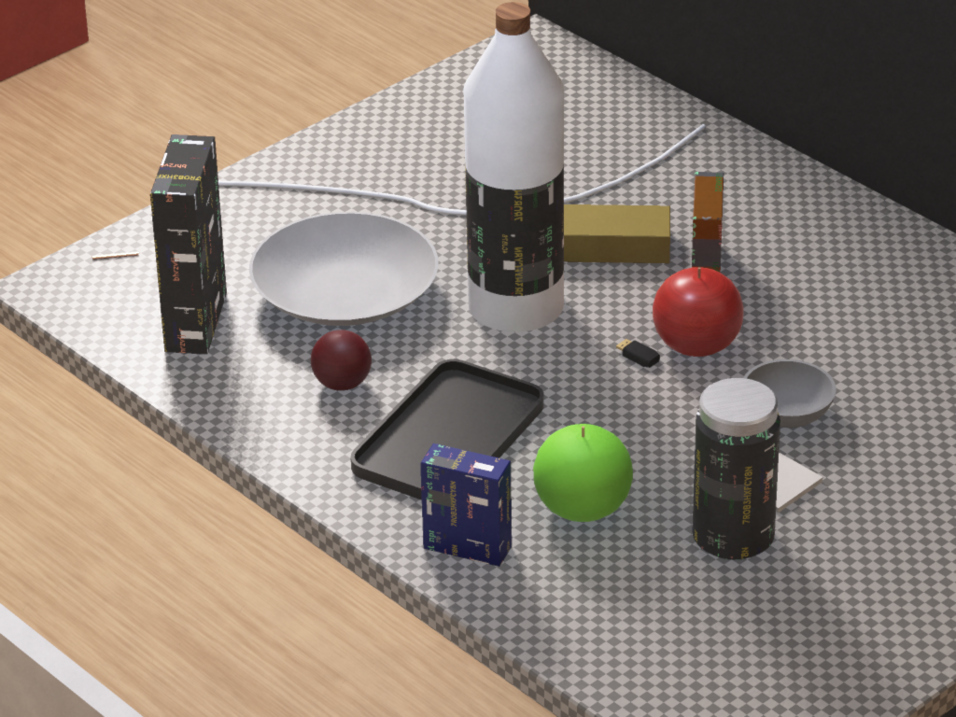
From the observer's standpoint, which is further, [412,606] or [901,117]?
[901,117]

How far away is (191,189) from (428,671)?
4.080 ft

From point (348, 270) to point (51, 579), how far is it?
1203 mm

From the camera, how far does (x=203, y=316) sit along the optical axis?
2886 mm

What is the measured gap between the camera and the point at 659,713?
2521 mm

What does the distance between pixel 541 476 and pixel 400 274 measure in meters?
0.38

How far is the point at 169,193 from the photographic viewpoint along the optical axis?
281.1 cm

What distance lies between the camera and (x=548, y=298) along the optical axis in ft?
9.59

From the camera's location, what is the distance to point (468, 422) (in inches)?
111.01

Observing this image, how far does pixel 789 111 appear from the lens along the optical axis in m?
3.15

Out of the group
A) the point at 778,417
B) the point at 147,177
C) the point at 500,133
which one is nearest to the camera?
the point at 778,417

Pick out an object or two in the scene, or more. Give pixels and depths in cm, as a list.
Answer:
- bottle (514, 179): 283.3 cm
- bowl (344, 267): 301.2 cm

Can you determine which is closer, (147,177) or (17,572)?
(17,572)

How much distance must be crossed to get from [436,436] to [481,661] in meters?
0.27

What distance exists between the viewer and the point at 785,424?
2.79 meters

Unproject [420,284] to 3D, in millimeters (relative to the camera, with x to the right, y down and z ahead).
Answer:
(-53, -68, 2963)

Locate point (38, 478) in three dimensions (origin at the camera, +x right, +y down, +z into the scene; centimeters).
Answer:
(-57.8, 15.8, 424.1)

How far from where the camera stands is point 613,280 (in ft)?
9.82
